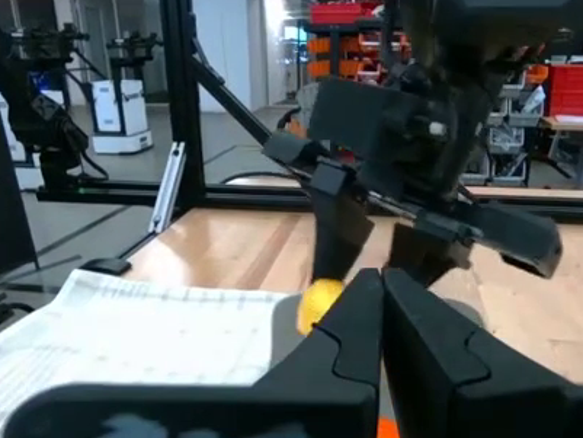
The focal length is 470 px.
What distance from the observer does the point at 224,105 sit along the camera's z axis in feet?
2.24

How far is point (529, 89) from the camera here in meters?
1.92

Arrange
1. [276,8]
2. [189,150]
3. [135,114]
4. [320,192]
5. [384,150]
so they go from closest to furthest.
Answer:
[384,150]
[320,192]
[189,150]
[135,114]
[276,8]

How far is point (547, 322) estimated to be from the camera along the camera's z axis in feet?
1.35

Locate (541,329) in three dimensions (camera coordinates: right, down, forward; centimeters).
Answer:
(22.1, 9.8, 39.9)

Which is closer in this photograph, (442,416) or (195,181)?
(442,416)

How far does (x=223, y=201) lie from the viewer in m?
0.73

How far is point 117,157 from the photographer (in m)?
3.79

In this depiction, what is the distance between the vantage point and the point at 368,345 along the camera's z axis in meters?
0.07

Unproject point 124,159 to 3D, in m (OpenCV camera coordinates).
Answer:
(-1.286, -0.465, 3.745)

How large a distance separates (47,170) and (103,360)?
0.50m

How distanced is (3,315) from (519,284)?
1.593 ft

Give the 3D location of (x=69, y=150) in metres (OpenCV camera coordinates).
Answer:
(-0.343, -0.107, 0.755)

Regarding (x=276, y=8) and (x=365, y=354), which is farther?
(x=276, y=8)

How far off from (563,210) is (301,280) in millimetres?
397

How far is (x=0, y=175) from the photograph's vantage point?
229.5 centimetres

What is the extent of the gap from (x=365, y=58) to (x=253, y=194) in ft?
5.91

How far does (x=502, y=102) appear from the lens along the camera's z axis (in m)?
1.96

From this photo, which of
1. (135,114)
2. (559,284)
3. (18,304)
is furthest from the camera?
(135,114)

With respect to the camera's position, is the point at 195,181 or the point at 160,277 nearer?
the point at 160,277

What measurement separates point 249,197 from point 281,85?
4.21 metres

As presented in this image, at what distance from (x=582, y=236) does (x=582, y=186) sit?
208.0 cm

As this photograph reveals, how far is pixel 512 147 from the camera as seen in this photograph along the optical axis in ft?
6.46
